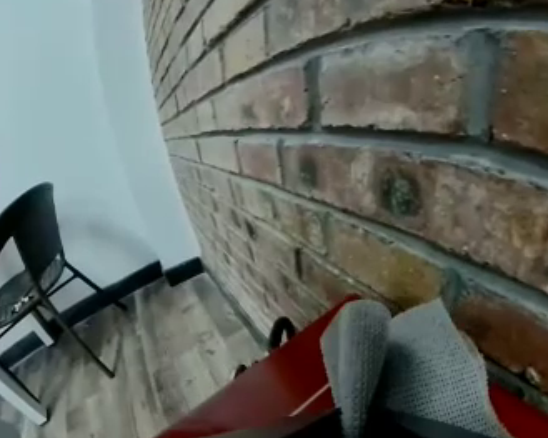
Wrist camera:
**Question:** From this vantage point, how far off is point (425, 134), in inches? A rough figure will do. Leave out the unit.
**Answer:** 4

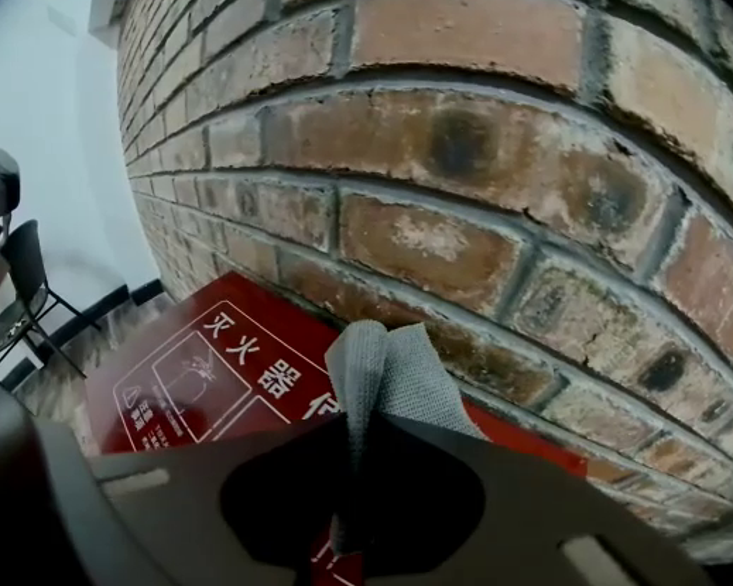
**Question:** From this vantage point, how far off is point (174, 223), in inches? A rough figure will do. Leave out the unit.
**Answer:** 14

